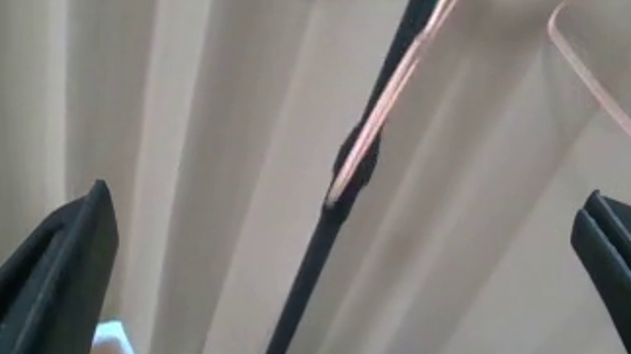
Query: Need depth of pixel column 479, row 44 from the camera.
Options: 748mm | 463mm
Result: 748mm
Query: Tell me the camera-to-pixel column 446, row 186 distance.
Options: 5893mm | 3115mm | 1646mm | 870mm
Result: 870mm
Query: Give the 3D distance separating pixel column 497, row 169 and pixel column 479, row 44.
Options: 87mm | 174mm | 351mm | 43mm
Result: 174mm
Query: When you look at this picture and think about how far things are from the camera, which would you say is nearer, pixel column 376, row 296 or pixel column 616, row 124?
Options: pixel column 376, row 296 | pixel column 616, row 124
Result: pixel column 616, row 124
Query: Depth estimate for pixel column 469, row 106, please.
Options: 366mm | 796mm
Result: 796mm
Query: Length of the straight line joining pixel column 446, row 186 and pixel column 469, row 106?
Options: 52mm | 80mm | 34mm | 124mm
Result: 124mm
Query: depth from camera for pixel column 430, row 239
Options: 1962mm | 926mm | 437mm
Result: 926mm
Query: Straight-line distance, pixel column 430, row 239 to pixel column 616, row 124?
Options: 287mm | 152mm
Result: 287mm
